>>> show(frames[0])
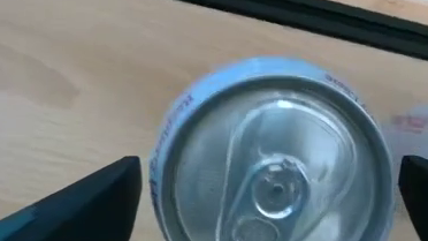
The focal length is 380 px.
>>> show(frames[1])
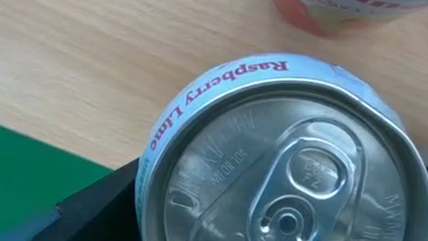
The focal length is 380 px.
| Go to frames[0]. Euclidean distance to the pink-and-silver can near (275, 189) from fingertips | 17 millimetres |
